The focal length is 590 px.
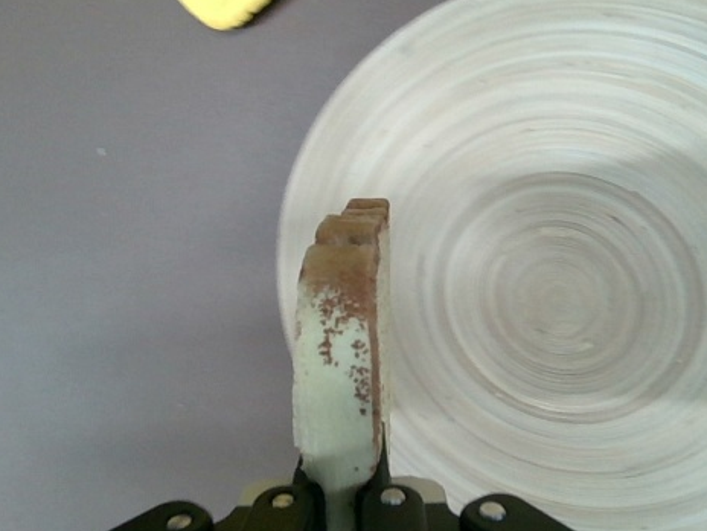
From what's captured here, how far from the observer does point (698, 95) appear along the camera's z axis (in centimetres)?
22.6

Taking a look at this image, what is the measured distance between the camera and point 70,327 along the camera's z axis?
1.742 ft

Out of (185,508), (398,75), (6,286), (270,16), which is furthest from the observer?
(6,286)

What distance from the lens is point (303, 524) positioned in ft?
0.373

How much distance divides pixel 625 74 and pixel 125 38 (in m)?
0.331

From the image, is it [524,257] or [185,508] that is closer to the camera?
[185,508]

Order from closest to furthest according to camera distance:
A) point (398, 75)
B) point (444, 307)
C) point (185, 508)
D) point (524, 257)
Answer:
point (185, 508) → point (398, 75) → point (524, 257) → point (444, 307)

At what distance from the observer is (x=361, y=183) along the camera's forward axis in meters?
0.311

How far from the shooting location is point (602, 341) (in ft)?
0.962

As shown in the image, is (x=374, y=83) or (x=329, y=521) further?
(x=374, y=83)

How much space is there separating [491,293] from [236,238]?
0.183 meters

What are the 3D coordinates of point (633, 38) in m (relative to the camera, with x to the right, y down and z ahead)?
(0.114, -0.092, 0.228)

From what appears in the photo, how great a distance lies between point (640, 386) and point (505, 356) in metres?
0.069

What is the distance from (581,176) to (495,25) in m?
0.080

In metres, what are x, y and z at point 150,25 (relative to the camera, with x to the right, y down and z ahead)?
(-0.136, -0.161, 0.395)

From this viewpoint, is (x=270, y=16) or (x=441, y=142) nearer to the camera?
(x=441, y=142)

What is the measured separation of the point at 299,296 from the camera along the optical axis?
119mm

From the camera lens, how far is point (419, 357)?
337 millimetres

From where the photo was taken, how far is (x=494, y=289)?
310 millimetres

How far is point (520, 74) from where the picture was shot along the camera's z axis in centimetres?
25.8

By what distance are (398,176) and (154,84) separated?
20.6 cm

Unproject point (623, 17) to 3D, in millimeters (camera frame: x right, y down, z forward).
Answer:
(108, -99, 225)

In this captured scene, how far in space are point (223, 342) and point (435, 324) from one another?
0.593 feet
